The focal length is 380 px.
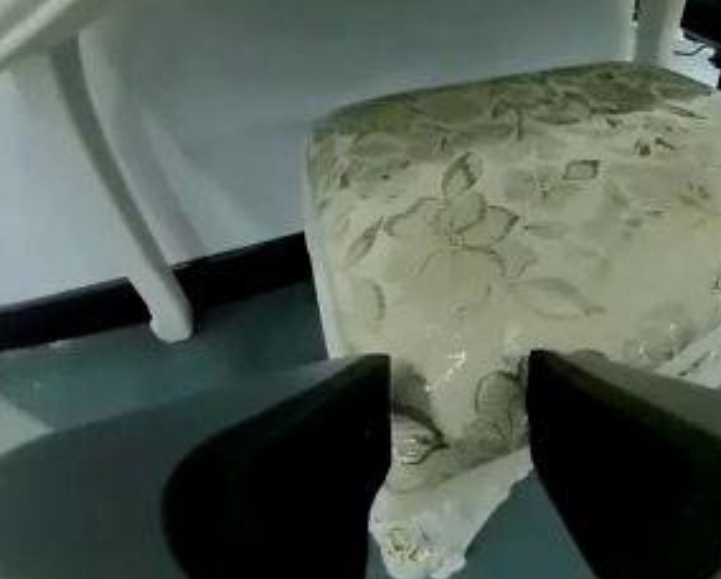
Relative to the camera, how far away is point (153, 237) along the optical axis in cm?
59.2

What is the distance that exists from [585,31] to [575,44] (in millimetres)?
31

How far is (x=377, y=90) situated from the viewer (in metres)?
0.52

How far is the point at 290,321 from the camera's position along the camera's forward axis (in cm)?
73.4

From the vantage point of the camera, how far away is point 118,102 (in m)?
0.46

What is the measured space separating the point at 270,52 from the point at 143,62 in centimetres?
16.8

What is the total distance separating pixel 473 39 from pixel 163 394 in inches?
30.27

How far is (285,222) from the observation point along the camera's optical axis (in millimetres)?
672

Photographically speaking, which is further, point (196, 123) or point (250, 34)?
point (196, 123)

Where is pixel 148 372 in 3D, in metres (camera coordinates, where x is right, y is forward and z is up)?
(-0.372, 0.696, -0.156)

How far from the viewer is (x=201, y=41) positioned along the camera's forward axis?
0.43 m

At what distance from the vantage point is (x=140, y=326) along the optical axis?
0.75m

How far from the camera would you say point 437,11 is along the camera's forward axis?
441 mm

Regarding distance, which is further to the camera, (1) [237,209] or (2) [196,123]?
(1) [237,209]

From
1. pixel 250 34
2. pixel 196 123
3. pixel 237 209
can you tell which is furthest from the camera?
pixel 237 209

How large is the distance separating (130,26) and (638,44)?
2.690 feet

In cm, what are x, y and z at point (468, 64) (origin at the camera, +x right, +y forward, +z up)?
(15.8, 51.2, 34.8)

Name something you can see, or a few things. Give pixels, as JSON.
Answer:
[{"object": "stool", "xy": [567, 199]}]
